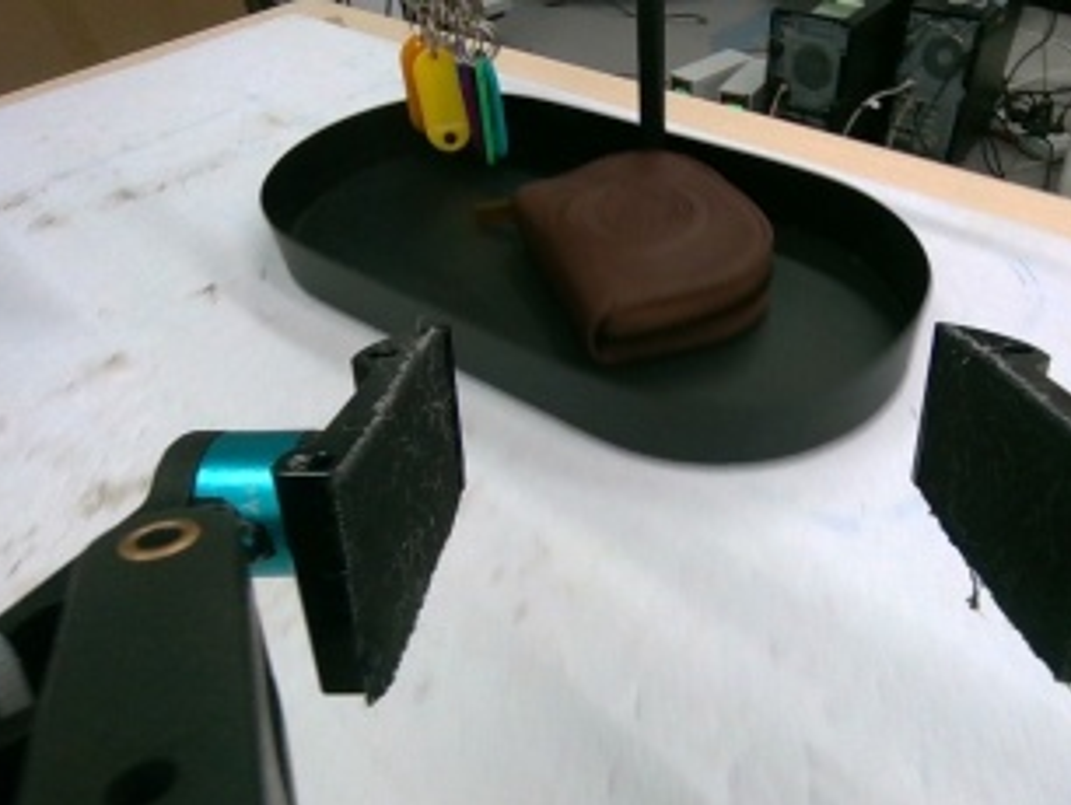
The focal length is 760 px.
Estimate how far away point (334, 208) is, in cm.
37.3
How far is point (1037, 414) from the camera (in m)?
0.085
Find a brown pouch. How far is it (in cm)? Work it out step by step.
Position in the image: (649, 236)
Endpoints: (558, 285), (762, 213)
Span in pixels = sqrt((762 - 558)^2 + (285 - 213)^2) = 216 px
Physical span ≈ 8.4 cm
Distance from the camera = focal length * physical span / span in pixels = 760 * 8.4 / 216 = 29.6 cm
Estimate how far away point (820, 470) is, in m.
0.244
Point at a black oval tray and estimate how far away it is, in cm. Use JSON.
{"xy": [369, 201], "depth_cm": 37.6}
